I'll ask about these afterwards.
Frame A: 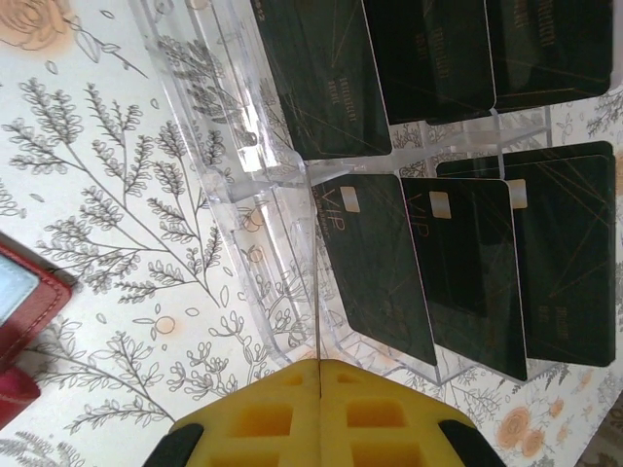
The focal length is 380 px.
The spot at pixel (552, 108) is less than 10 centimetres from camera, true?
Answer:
nope
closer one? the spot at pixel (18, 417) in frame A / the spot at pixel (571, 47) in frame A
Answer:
the spot at pixel (571, 47) in frame A
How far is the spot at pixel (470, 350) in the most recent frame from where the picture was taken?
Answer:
16.4 centimetres
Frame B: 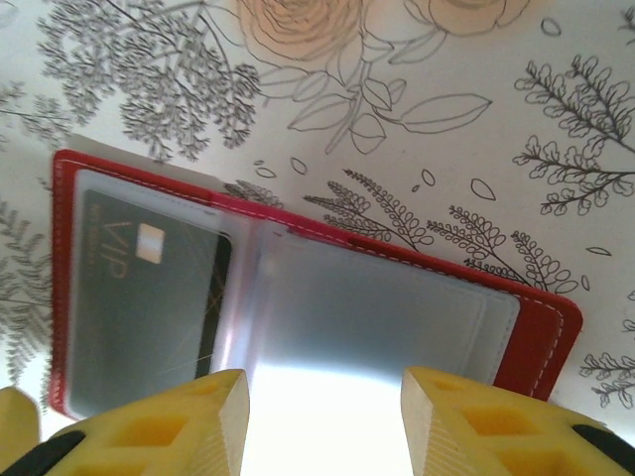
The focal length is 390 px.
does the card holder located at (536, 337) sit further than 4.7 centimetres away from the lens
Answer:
yep
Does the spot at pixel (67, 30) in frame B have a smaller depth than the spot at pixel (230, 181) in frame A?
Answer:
yep
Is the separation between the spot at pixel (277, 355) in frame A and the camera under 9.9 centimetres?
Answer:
nope
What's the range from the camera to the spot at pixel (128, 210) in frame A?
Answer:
16.6 centimetres
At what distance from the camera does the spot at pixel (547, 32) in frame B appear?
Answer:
8.3 centimetres
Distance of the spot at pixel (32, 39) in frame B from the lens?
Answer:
12.6 centimetres
